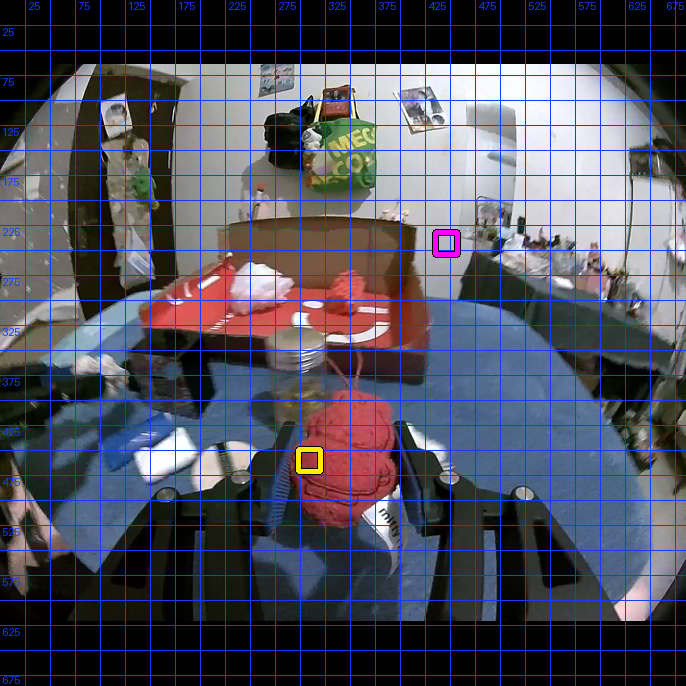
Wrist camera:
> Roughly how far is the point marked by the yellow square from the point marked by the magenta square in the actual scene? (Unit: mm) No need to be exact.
1381
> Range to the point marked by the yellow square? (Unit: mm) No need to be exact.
90
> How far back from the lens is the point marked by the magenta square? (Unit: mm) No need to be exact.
1184
